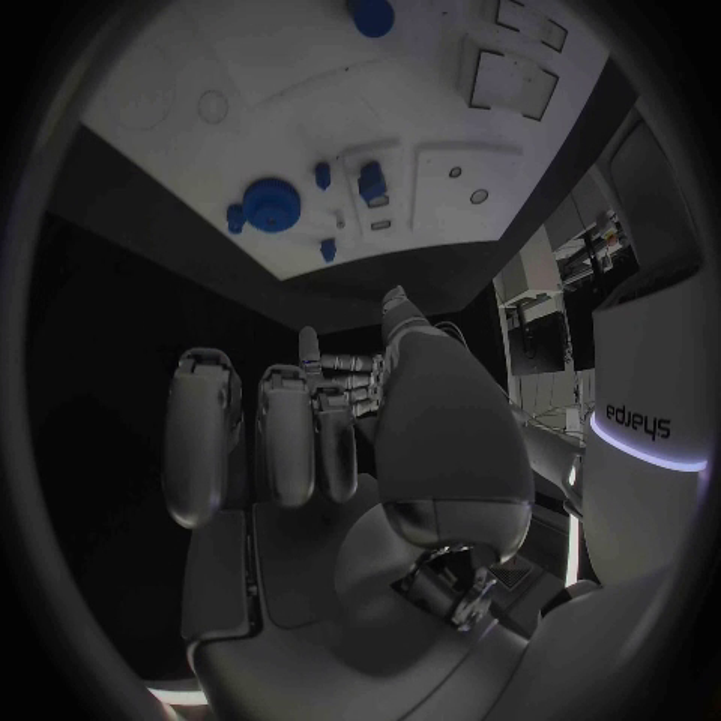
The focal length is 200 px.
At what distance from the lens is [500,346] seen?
3.898 ft

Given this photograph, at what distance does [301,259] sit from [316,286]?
0.090m

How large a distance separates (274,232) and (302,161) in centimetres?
7.2

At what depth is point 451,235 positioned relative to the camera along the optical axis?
0.252 metres

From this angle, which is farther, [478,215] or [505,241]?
[505,241]

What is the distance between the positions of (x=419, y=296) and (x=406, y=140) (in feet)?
1.212

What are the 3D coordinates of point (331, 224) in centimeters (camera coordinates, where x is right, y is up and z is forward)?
(-2.8, 13.0, 22.4)

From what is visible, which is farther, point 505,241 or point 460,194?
point 505,241

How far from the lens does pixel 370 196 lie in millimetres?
153

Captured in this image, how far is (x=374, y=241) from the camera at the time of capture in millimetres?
257

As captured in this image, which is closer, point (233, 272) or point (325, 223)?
point (325, 223)

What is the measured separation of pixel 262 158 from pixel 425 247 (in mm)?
245

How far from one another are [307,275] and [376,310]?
240mm

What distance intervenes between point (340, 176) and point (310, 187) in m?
0.031

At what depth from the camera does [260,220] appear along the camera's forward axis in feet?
0.570

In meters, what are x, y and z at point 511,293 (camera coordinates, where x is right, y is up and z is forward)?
(1.073, 0.357, 1.118)

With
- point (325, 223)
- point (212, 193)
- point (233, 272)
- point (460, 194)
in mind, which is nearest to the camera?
point (212, 193)

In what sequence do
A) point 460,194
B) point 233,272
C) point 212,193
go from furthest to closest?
point 233,272
point 460,194
point 212,193

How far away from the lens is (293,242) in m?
0.245

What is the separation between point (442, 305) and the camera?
56.1 cm

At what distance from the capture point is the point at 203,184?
0.131 m

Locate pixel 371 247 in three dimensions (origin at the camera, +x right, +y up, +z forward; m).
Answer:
(0.025, 0.130, 0.278)

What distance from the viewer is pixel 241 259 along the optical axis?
25.4 cm
